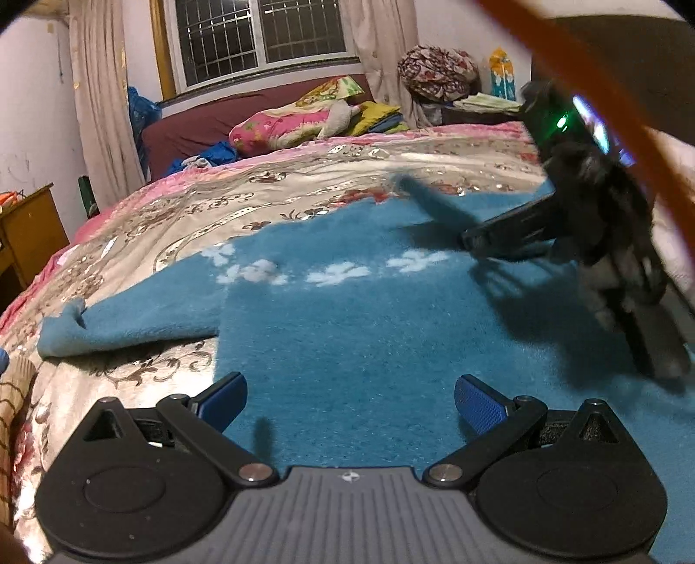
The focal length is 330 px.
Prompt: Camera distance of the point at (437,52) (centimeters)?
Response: 146.0 cm

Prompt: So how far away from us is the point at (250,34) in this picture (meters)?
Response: 1.671 m

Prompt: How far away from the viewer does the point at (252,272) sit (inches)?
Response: 10.1 in

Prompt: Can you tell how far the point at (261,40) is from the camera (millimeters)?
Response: 1696 mm

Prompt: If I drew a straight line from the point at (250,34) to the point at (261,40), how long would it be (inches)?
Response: 4.5 in

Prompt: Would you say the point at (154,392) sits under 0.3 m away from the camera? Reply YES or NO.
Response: YES

